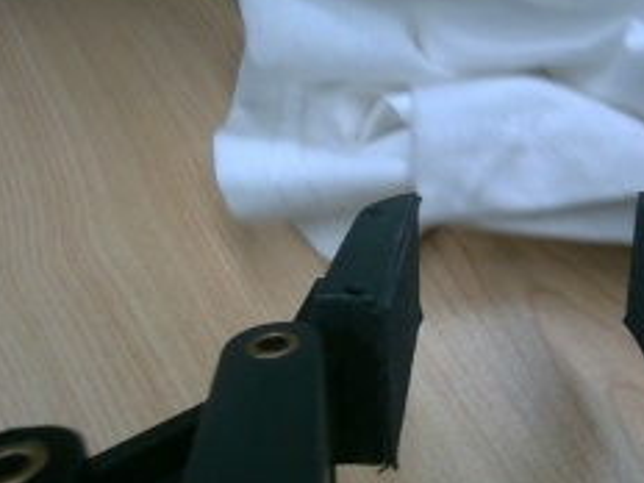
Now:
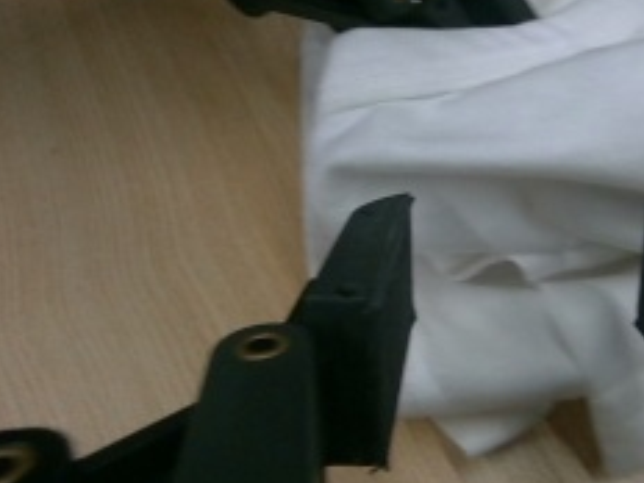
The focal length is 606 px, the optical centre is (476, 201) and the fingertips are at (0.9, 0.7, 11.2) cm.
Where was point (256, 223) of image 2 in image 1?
[173, 208]
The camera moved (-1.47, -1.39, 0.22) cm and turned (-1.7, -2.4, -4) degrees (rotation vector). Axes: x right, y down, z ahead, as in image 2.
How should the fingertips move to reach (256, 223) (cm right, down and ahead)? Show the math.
In image 1: (173, 208)
Lens distortion: small
With the camera's turn undone = (173, 208) rotated by (1.7, 2.4, 4) degrees = (205, 170)
Shift in y = 170 - 223 = -53 px
Pixels from centre = 170 - 201 = -31 px
Depth = (focal length × move down - pixels from centre × move ahead) / shift = (606 × (-1.39) - (-31) × 0.22) / (-53) = (-842.34 - (-6.82)) / (-53) = -835.52 / (-53) = 15.8 cm
Right of the camera = (x - centre x) × depth / focal length = (256 - 476) × 15.8 / 606 = -5.7 cm
Down from the camera = (y - centre y) × depth / focal length = (223 - 201) × 15.8 / 606 = 0.6 cm
Offset = (right, down, depth) - fingertips = (-5.7, 0.6, 15.8) - (0.9, 0.7, 11.2) = (-6.6, -0.1, 4.6) cm
Between the fingers? no
